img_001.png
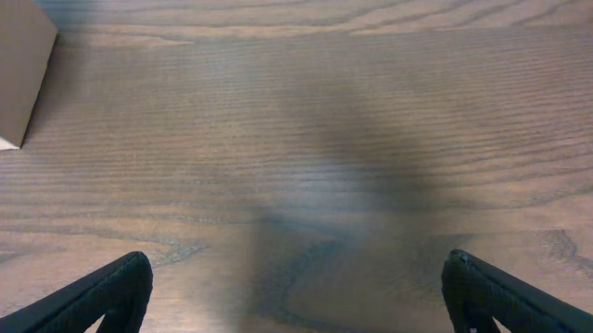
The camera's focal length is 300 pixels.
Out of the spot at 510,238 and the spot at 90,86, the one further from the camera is the spot at 90,86.
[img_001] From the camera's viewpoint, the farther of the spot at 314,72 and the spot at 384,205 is the spot at 314,72.
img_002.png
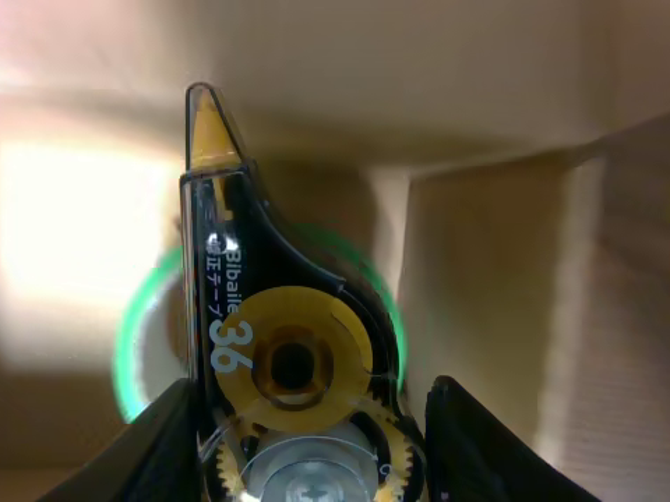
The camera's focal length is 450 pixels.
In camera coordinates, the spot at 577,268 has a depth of 21.5 cm.
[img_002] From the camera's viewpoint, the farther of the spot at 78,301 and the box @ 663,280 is the box @ 663,280.
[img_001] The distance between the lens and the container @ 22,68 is 22.9 cm.
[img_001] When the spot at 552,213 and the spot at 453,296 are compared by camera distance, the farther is the spot at 552,213.
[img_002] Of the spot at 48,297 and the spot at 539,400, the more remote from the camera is the spot at 539,400.
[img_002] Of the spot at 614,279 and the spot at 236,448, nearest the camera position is the spot at 236,448.
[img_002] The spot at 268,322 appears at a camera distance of 8.2 cm.
